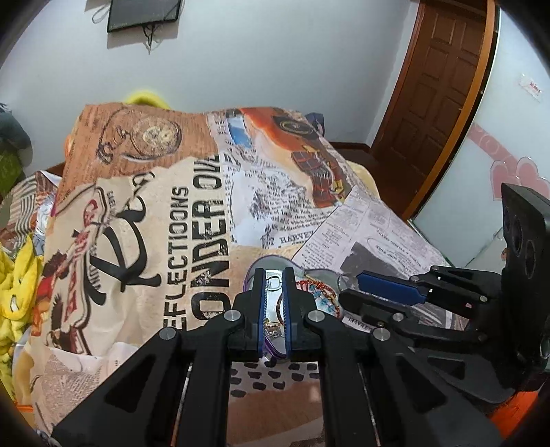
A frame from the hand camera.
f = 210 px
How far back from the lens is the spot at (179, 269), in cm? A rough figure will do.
Somewhere near 20 cm.
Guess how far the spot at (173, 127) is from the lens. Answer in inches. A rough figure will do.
I'd say 17 in.
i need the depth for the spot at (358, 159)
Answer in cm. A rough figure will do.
The camera is 188 cm from the spot at (358, 159).
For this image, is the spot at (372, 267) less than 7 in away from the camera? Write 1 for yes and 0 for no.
0
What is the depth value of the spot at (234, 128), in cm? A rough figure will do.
Approximately 59 cm.
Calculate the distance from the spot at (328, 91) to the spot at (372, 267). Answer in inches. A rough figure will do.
Roughly 63 in in a straight line.
